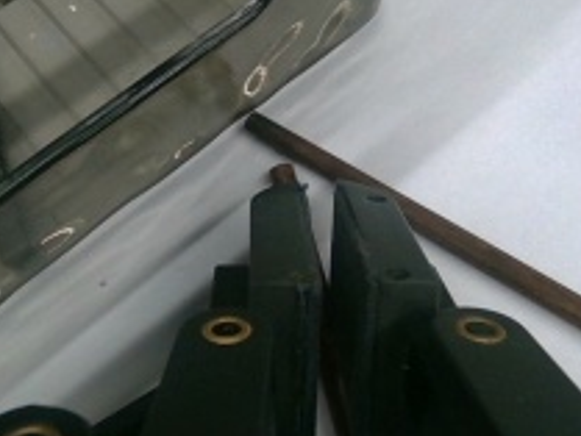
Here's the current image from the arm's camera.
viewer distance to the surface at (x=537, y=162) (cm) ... 12.4
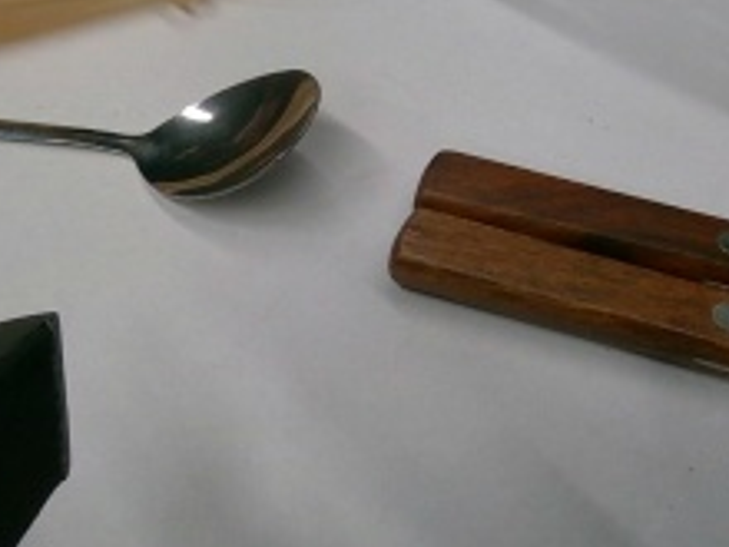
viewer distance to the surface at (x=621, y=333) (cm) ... 13.1
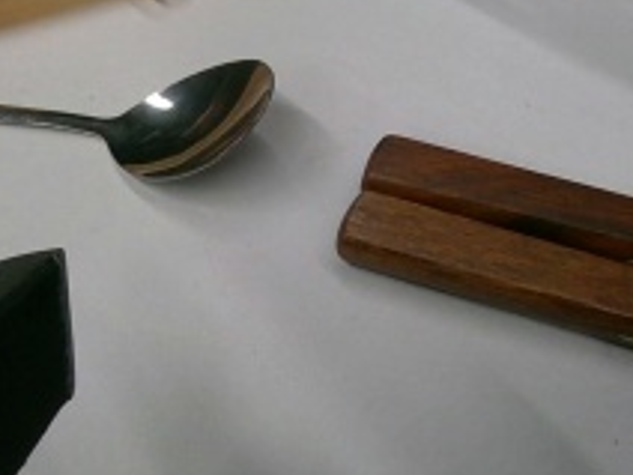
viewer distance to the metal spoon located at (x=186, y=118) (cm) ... 15.5
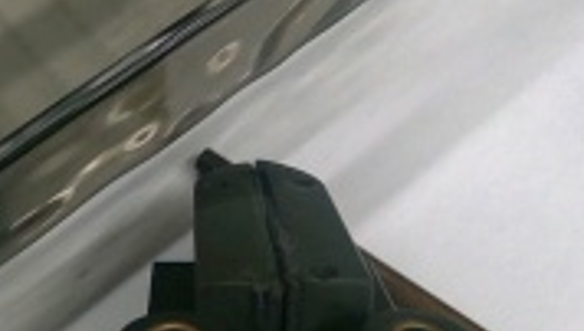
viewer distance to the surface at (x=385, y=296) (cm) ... 8.3
